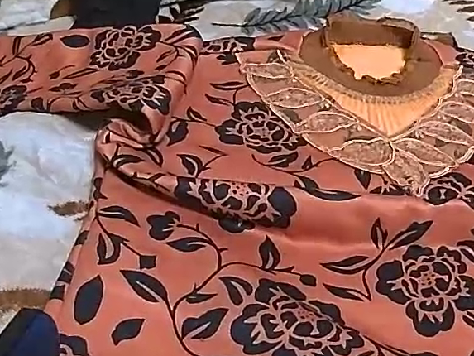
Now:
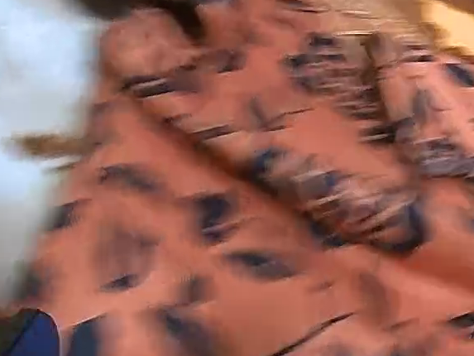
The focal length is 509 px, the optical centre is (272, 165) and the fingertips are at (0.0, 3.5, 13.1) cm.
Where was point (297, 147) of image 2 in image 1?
[215, 178]
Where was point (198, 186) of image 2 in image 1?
[153, 210]
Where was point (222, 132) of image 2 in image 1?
[161, 178]
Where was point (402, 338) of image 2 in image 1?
[286, 274]
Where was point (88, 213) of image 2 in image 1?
[91, 233]
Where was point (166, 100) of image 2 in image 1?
[126, 168]
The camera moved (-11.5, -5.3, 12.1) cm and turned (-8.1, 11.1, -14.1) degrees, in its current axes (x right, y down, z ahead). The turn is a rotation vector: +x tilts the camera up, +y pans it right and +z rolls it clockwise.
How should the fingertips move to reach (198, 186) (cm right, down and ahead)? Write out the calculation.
Match in image 1: (153, 210)
Lens distortion: small
Corrected for the turn = (153, 210) rotated by (8.1, -11.1, 14.1) degrees = (44, 94)
Shift in x = 44 − 198 = -154 px
Pixels from centre = 44 − 272 = -228 px
Depth = (focal length × move right − pixels from centre × move ahead) / shift = (509 × (-11.5) − (-228) × 12.1) / (-154) = (-5853.5 − (-2758.8)) / (-154) = -3094.7 / (-154) = 20.1 cm
Right of the camera = (x − centre x) × depth / focal length = (198 − 272) × 20.1 / 509 = -2.9 cm
Down from the camera = (y − centre y) × depth / focal length = (186 − 165) × 20.1 / 509 = 0.8 cm
From the fingertips = (right, down, depth) − fingertips = (-2.9, 0.8, 20.1) − (0.0, 3.5, 13.1) = (-2.9, -2.7, 7.0) cm
Between the fingers? no
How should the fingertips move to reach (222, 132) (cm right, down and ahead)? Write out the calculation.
Match in image 1: (161, 178)
Lens distortion: small
Corrected for the turn = (161, 178) rotated by (8.1, -11.1, 14.1) degrees = (60, 62)
Shift in x = 60 − 222 = -162 px
Pixels from centre = 60 − 272 = -212 px
Depth = (focal length × move right − pixels from centre × move ahead) / shift = (509 × (-11.5) − (-212) × 12.1) / (-162) = (-5853.5 − (-2565.2)) / (-162) = -3288.3 / (-162) = 20.3 cm
Right of the camera = (x − centre x) × depth / focal length = (222 − 272) × 20.3 / 509 = -2.0 cm
Down from the camera = (y − centre y) × depth / focal length = (132 − 165) × 20.3 / 509 = -1.3 cm
From the fingertips = (right, down, depth) − fingertips = (-2.0, -1.3, 20.3) − (0.0, 3.5, 13.1) = (-2.0, -4.8, 7.2) cm
Between the fingers? no
